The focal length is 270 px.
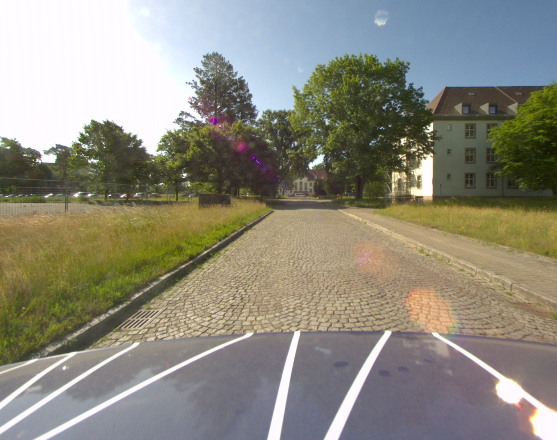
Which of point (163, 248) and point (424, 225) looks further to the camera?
point (424, 225)

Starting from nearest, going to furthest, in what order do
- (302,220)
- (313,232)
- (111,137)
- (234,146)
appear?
1. (313,232)
2. (302,220)
3. (234,146)
4. (111,137)

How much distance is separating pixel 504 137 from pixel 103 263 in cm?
3781

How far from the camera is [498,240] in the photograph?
291 inches

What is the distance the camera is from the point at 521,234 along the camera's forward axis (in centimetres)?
746

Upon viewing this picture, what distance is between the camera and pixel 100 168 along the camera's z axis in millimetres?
39909

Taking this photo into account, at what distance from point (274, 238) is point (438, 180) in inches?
1364

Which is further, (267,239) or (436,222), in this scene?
(436,222)

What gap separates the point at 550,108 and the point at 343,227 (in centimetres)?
2835

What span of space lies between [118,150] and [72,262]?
3786 cm

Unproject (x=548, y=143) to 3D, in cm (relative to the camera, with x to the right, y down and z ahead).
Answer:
(2796, -782, 2520)

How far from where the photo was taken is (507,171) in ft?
93.1

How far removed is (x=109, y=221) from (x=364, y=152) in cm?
2800

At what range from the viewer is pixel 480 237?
807 centimetres

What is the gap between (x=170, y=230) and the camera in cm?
839

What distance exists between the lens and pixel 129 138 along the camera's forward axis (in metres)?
37.4

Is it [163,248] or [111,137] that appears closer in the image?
[163,248]

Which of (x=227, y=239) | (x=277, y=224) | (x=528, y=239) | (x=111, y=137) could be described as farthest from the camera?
(x=111, y=137)

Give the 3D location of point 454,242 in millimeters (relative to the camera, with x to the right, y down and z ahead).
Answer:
(5775, 711, 8469)

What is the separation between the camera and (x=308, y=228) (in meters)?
12.4

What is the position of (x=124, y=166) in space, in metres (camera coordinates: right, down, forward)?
(-21.27, -7.59, 38.53)

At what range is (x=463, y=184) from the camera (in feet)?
116

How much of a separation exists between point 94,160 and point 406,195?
162 feet
